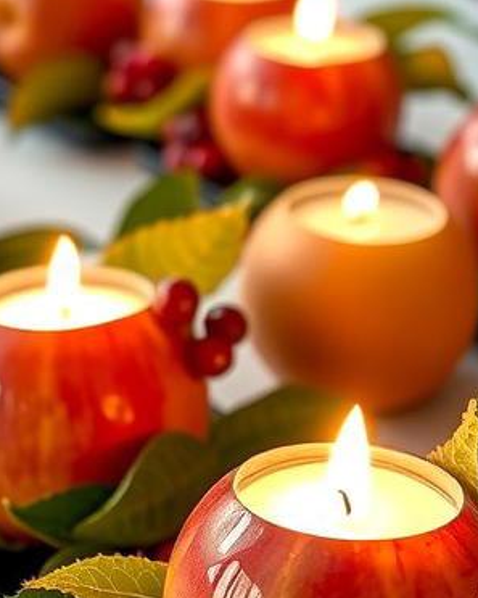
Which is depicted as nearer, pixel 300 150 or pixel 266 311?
pixel 266 311

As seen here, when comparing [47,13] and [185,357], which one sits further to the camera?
[47,13]

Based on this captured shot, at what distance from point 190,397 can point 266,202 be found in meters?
0.27

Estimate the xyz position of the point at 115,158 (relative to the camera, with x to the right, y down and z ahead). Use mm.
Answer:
(-66, -75, 990)

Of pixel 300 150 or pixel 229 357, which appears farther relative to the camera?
pixel 300 150

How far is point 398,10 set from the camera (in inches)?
39.4

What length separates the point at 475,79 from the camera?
1.11 m

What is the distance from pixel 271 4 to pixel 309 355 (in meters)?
0.31

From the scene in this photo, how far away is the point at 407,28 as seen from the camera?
1.00 metres

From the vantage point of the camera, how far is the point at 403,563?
0.47 meters

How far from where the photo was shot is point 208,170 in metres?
0.92

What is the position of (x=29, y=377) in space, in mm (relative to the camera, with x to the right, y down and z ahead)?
(-67, 25, 596)

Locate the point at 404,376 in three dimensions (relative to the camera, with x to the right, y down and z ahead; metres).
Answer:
(0.06, 0.03, 0.72)

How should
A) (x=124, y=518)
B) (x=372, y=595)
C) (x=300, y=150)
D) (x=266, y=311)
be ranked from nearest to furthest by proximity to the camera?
(x=372, y=595), (x=124, y=518), (x=266, y=311), (x=300, y=150)

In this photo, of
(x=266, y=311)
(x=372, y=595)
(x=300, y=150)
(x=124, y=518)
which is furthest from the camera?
(x=300, y=150)

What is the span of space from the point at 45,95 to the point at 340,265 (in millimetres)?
324

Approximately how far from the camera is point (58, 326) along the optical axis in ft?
2.02

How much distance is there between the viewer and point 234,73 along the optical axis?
0.88m

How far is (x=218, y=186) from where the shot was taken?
36.1 inches

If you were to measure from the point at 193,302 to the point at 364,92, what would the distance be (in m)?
0.28

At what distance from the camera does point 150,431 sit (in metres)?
0.61

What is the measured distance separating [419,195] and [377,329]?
0.06 metres

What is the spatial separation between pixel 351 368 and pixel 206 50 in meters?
0.30
